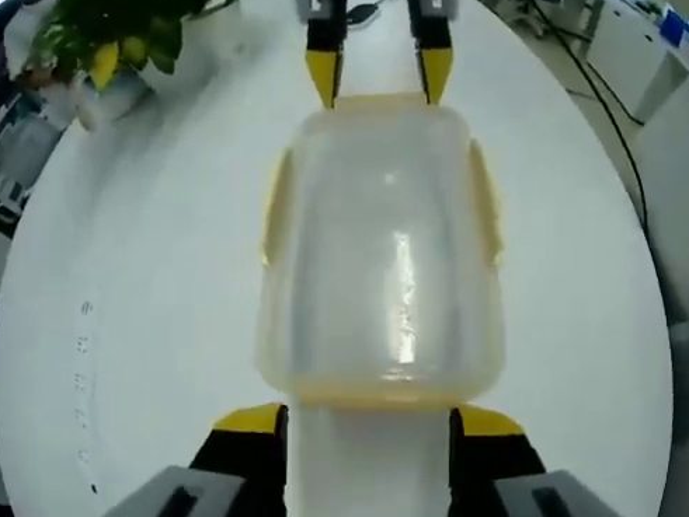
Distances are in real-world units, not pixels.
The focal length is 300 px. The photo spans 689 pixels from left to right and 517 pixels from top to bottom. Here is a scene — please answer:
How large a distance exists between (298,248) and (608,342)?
260 mm

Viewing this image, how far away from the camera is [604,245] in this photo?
0.186 meters

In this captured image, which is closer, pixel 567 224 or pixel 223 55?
pixel 567 224

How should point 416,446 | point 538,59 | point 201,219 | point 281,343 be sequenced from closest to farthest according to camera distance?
point 416,446
point 281,343
point 201,219
point 538,59

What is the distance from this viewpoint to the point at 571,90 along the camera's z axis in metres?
1.403

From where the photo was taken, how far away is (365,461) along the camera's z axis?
0.158 metres

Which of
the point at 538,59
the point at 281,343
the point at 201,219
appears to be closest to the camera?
the point at 281,343

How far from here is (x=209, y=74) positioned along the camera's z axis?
369 millimetres

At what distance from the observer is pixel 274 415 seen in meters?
0.098

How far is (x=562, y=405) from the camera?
0.483 ft

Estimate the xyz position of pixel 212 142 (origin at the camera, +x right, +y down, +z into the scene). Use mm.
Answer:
(-155, -135, 302)

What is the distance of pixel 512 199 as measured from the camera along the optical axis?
0.710 feet

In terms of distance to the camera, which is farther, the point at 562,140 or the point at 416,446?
the point at 562,140

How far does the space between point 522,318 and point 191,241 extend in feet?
0.925

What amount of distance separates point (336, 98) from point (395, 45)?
0.855ft

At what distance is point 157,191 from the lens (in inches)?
11.32

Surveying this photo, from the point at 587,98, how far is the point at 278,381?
247.8 cm

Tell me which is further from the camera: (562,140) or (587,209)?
(562,140)

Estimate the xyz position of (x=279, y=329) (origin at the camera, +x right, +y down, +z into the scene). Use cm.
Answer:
(-4.6, 5.0, 20.0)

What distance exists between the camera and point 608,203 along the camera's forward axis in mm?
200

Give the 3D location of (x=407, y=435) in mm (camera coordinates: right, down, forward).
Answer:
(38, 113, 162)

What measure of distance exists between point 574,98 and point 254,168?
2.250m

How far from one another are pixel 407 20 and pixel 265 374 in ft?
1.807
